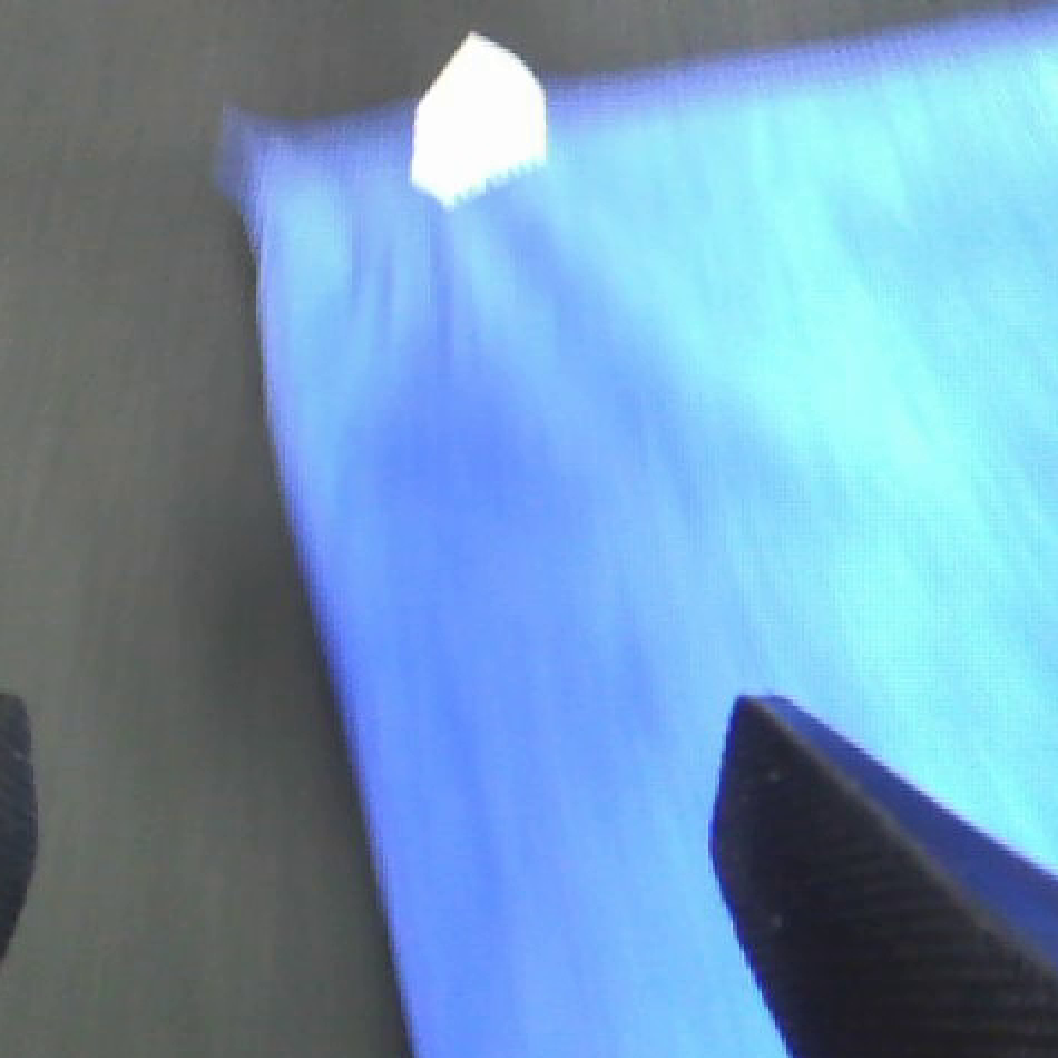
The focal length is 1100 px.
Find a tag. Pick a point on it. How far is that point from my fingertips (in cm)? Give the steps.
Where the fingertips would meet: at (377, 774), depth ≈ 12.1 cm
Tag: at (473, 116), depth ≈ 27.5 cm
Forward = object depth - fingertip depth = 27.5 - 12.1 = 15.4 cm
Right of the fingertips ≈ 2.4 cm
Down from the fingertips ≈ -12.4 cm
Total distance = sqrt(forward^2 + right^2 + down^2) = sqrt(15.4^2 + 2.4^2 + (-12.4)^2) = 19.9 cm
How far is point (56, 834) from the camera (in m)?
0.26
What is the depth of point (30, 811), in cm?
12.0
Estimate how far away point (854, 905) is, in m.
0.09
